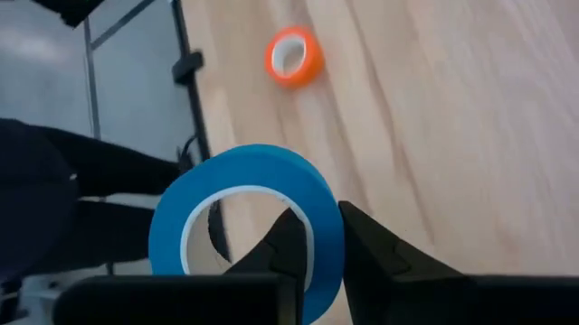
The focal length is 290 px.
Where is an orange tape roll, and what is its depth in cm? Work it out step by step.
Location: (294, 44)
Edges: (273, 78), (314, 37)
Apparent size = sqrt((314 - 273)^2 + (78 - 37)^2) = 58 px
True size ≈ 6.0 cm
Distance from the camera = focal length * true size / apparent size = 290 * 6.0 / 58 = 30.0 cm
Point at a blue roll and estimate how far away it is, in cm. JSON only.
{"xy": [264, 168], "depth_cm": 8.9}
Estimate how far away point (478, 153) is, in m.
0.25
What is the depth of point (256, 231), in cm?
35.1
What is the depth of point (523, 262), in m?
0.23
